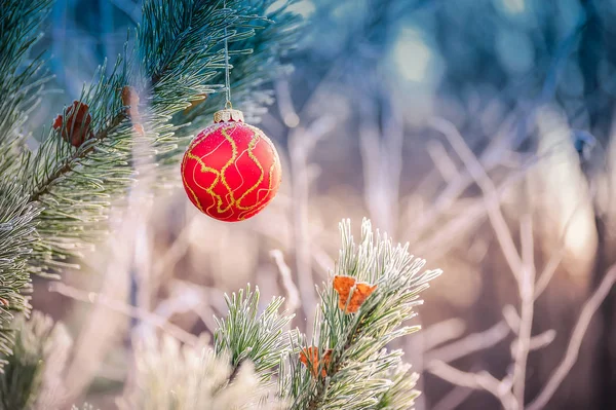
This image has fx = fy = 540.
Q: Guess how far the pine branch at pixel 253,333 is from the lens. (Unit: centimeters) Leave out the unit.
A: 32.3
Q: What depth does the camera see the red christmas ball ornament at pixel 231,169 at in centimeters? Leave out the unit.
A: 33.7
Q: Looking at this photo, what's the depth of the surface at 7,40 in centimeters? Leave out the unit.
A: 31.7
